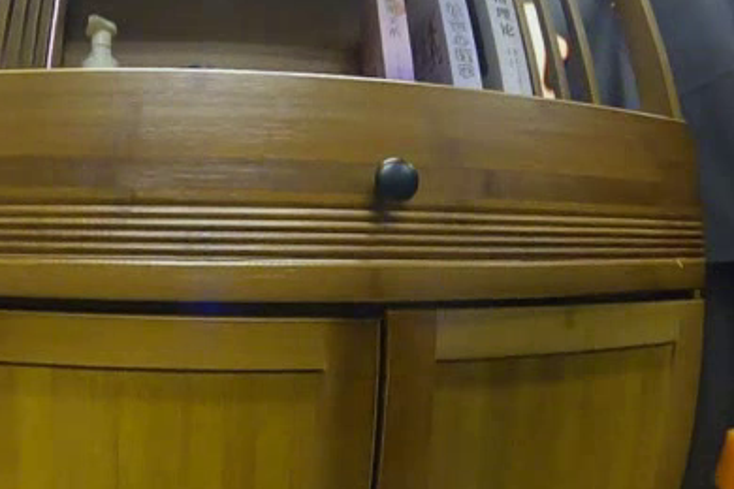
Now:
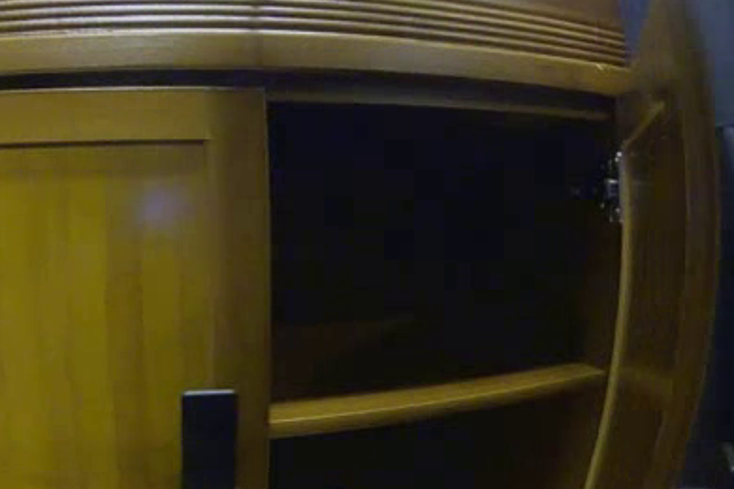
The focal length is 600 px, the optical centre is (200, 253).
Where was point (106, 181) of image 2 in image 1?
[227, 404]
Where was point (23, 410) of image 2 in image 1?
out of view
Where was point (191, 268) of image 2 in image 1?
[300, 480]
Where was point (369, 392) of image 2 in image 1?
out of view
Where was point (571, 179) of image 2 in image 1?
hidden
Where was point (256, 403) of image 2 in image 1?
out of view
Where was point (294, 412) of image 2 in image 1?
out of view
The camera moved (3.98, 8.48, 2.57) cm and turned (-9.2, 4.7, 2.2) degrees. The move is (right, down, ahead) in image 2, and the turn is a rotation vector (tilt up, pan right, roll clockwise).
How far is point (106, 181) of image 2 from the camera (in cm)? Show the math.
Same point in image 1: (227, 404)
Lens distortion: too large to triangulate
Depth ≈ 30.8 cm
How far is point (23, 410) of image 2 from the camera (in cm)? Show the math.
Same point in image 1: out of view, so can't triangulate
Depth ≈ 32.0 cm
